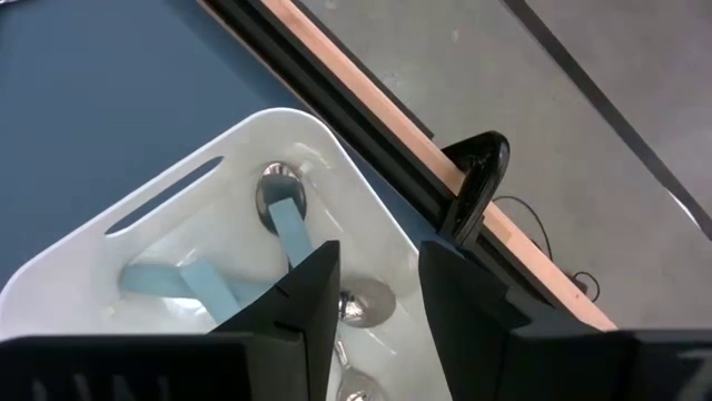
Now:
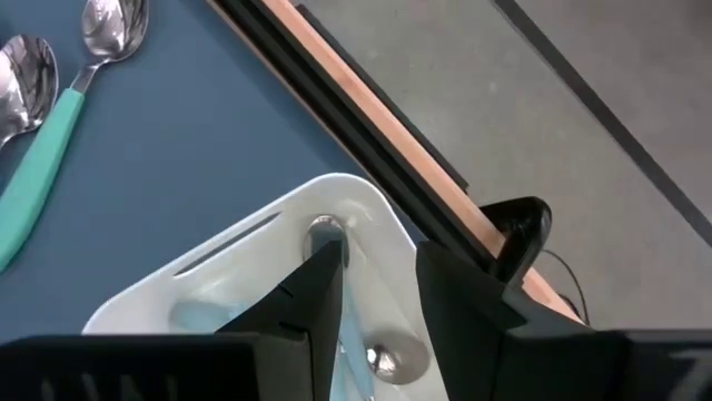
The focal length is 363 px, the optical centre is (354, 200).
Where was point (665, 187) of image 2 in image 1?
[621, 129]
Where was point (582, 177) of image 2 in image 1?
[544, 123]
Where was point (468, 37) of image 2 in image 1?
out of view
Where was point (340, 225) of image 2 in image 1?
[294, 173]
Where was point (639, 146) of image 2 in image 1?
[597, 89]
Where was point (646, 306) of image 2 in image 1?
[604, 242]
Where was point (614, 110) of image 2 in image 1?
[574, 55]
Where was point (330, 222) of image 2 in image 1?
[282, 171]
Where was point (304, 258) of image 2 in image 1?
[258, 210]
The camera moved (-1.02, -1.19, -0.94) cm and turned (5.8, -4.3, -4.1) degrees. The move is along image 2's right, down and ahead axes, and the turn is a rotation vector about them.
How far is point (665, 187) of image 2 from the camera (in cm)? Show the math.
Same point in image 1: (621, 129)
Lens distortion: small
Without the rotation = (621, 129) rotated by (-5.8, 4.3, 4.1) degrees = (665, 184)
Disparity in y = 184 - 187 = -3 px, too small to triangulate
Depth by eye: about 127.7 cm
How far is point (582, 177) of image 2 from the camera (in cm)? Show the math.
Same point in image 1: (544, 123)
Lens distortion: small
Without the rotation = (544, 123) rotated by (-5.8, 4.3, 4.1) degrees = (581, 173)
Disparity in y = 173 - 177 = -4 px, too small to triangulate
Depth by eye: about 122.6 cm
